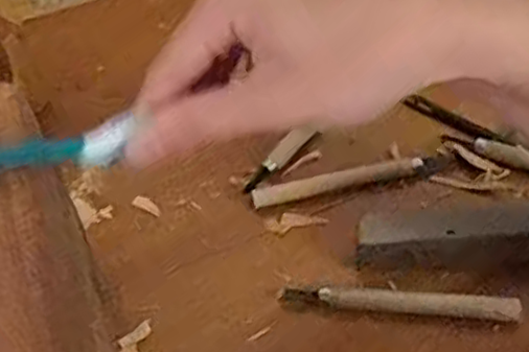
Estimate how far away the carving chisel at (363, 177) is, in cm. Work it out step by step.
Endpoints: (252, 198), (450, 160)
Physical size ≈ 12.6 cm
Apparent size = sqrt((450 - 252)^2 + (198 - 160)^2) = 202 px
Focal length ≈ 720 px
Depth = focal length * physical size / apparent size = 720 * 12.6 / 202 = 44.9 cm
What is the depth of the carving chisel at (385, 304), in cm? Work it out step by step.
Endpoints: (278, 292), (522, 310)
Physical size ≈ 12.8 cm
Apparent size = sqrt((522 - 278)^2 + (310 - 292)^2) = 245 px
Depth = focal length * physical size / apparent size = 720 * 12.8 / 245 = 37.6 cm
